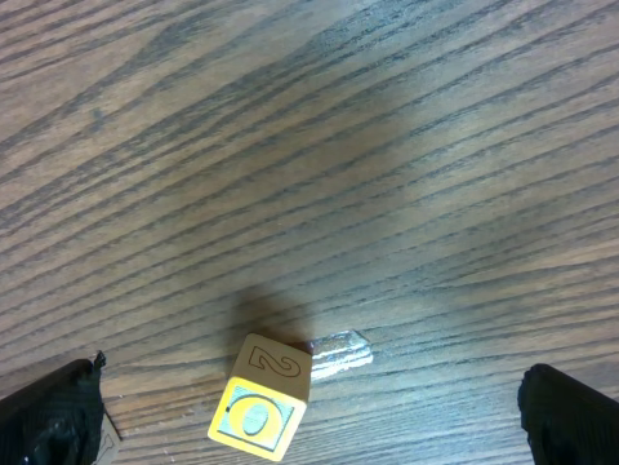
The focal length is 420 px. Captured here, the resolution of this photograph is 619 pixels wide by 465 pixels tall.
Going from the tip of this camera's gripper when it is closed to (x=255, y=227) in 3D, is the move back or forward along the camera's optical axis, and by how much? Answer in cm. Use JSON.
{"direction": "forward", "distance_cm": 6.8}

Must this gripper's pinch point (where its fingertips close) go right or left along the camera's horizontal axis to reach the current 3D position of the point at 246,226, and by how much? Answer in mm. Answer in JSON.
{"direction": "left", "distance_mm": 27}

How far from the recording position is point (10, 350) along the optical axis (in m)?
0.190

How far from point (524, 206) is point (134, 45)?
150mm

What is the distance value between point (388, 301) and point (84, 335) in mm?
132

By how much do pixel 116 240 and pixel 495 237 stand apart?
0.148 metres

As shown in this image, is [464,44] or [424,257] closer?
[464,44]

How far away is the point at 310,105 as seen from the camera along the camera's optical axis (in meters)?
0.147

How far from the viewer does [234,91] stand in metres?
0.147

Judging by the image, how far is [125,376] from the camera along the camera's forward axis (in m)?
0.189

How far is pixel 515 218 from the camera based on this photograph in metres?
0.153

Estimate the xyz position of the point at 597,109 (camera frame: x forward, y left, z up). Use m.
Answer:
(0.139, -0.099, 0.042)

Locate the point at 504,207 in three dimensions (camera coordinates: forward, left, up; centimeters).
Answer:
(15.2, -7.2, 0.9)

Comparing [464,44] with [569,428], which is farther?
[464,44]

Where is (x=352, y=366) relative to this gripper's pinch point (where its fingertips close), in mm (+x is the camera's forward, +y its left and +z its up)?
(84, -16, -23)

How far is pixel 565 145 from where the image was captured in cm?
14.4

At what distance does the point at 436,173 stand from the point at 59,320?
0.551 ft

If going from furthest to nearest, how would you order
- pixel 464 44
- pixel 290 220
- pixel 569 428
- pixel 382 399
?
pixel 382 399, pixel 290 220, pixel 464 44, pixel 569 428

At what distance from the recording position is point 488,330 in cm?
16.8

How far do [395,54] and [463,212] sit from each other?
0.061m

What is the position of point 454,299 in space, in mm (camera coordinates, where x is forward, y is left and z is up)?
(165, -58, -26)

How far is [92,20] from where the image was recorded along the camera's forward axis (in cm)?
14.4

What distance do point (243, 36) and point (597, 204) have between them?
0.140 meters

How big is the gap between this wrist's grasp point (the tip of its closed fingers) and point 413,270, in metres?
0.080

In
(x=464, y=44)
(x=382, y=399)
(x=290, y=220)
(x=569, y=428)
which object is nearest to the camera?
(x=569, y=428)

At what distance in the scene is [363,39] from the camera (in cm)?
13.9
